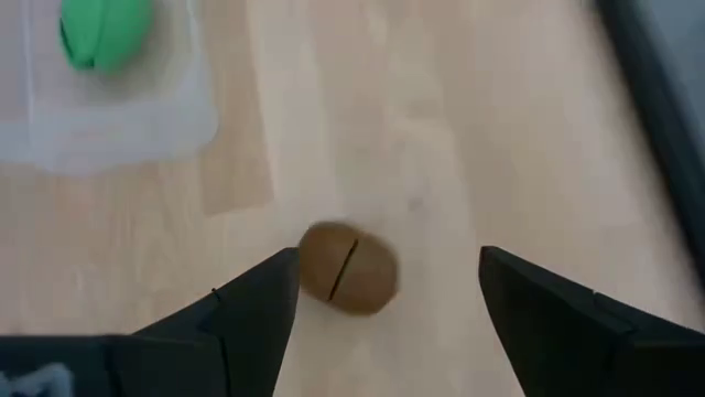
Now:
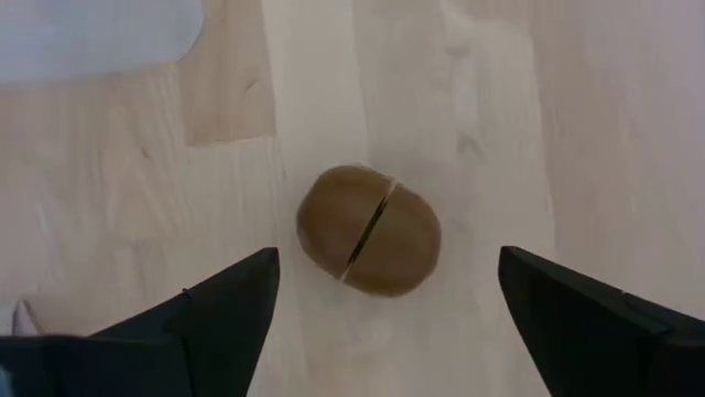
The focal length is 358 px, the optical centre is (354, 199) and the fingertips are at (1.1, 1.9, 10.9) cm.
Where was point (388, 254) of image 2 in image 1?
[360, 281]
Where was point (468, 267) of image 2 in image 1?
[423, 295]
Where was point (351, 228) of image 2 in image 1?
[333, 263]
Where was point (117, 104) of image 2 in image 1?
[149, 186]
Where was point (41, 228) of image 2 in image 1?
[78, 286]
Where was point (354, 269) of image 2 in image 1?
[337, 295]
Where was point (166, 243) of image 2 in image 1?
[182, 291]
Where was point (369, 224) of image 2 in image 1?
[345, 259]
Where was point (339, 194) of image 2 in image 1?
[323, 238]
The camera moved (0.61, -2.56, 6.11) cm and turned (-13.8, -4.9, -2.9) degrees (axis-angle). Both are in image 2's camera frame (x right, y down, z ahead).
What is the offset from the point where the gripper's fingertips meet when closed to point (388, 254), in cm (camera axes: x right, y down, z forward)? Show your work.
Same point in image 1: (360, 281)
Lens distortion: small
Corrected for the turn = (360, 281) rotated by (13.8, 4.9, 2.9) degrees = (388, 195)
Parallax in y = 195 - 254 = -59 px
Pixels from centre = 195 - 199 = -4 px
Depth = (focal length · move down - pixels from centre · move ahead) / parallax = (358 · (-2.56) - (-4) · 6.11) / (-59) = (-916.48 - (-24.44)) / (-59) = -892.04 / (-59) = 15.1 cm
Right of the camera = (x - centre x) · depth / focal length = (388 - 354) · 15.1 / 358 = 1.4 cm
Down from the camera = (y - centre y) · depth / focal length = (254 - 199) · 15.1 / 358 = 2.3 cm
From the fingertips = (right, down, depth) - fingertips = (1.4, 2.3, 15.1) - (1.1, 1.9, 10.9) = (0.3, 0.4, 4.2) cm
Would the fingertips close on that exact spot? no
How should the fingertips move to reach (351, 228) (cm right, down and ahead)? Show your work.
Same point in image 1: (333, 263)
Lens distortion: small
Corrected for the turn = (333, 263) rotated by (13.8, 4.9, 2.9) degrees = (363, 176)
Parallax in y = 176 - 228 = -52 px
Pixels from centre = 176 - 199 = -23 px
Depth = (focal length · move down - pixels from centre · move ahead) / parallax = (358 · (-2.56) - (-23) · 6.11) / (-52) = (-916.48 - (-140.53)) / (-52) = -775.95 / (-52) = 14.9 cm
Right of the camera = (x - centre x) · depth / focal length = (351 - 354) · 14.9 / 358 = -0.1 cm
Down from the camera = (y - centre y) · depth / focal length = (228 - 199) · 14.9 / 358 = 1.2 cm
From the fingertips = (right, down, depth) - fingertips = (-0.1, 1.2, 14.9) - (1.1, 1.9, 10.9) = (-1.2, -0.7, 4.0) cm
Would the fingertips close on that exact spot? no
